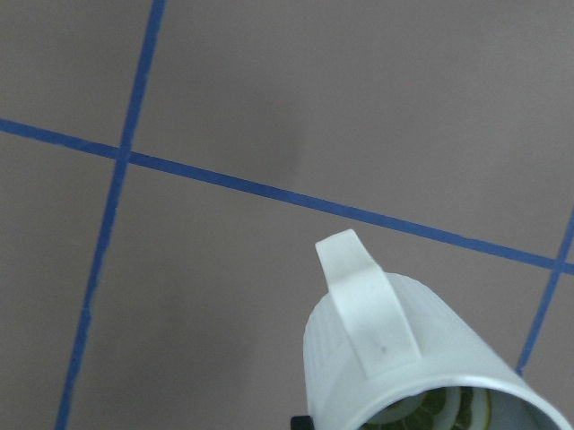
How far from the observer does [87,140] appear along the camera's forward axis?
34.7 centimetres

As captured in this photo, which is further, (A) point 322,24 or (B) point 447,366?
(A) point 322,24

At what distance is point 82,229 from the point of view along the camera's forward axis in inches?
14.19

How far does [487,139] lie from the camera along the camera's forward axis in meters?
0.366

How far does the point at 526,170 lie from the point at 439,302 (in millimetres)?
234

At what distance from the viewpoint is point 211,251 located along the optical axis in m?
0.370

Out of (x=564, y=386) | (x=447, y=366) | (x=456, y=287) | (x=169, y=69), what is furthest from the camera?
(x=564, y=386)

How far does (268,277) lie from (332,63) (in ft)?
0.633

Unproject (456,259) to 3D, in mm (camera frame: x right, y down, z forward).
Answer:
(155, 39, 385)

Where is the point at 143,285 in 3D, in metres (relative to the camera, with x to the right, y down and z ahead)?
(-0.128, 0.061, 0.373)

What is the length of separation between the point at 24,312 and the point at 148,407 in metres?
0.142

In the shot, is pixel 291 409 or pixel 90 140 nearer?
pixel 90 140

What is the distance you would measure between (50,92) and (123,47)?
7.0cm

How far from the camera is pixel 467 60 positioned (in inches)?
13.87

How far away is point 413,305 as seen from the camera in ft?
0.594

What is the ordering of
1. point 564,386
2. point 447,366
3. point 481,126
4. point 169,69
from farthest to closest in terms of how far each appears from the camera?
point 564,386
point 481,126
point 169,69
point 447,366

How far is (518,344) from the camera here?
0.404 m

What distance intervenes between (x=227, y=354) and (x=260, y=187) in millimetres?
160

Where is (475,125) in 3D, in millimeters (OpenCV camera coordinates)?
(164, -80, 363)

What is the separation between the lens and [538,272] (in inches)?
15.41

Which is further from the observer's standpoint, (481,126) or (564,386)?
(564,386)

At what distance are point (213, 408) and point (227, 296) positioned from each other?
4.49 inches

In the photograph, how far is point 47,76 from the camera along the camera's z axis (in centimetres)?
33.6
